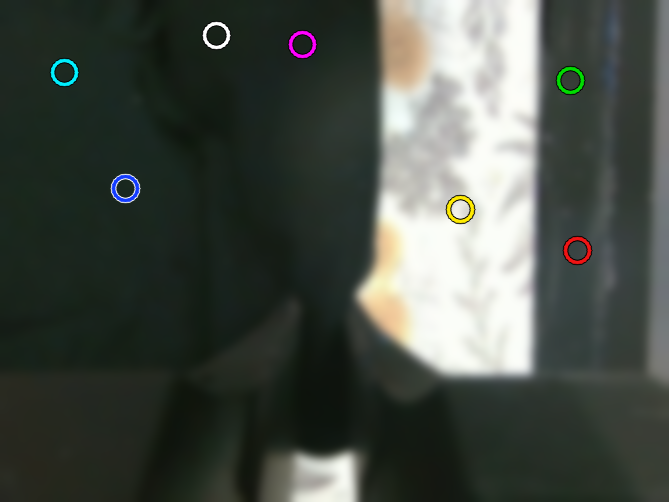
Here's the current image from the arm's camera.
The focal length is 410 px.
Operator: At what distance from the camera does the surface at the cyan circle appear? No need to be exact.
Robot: That's 15 cm.
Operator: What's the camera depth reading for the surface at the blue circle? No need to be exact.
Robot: The surface at the blue circle sits about 16 cm away.
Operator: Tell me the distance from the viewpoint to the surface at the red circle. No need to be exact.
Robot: About 27 cm from the camera.
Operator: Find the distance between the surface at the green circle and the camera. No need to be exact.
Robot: Around 28 cm.
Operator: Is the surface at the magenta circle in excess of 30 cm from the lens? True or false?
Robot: False
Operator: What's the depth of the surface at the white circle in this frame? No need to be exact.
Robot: That's 15 cm.
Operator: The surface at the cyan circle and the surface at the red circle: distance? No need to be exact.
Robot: Close to 30 cm.
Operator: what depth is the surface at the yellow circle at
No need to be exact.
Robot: 23 cm or so.
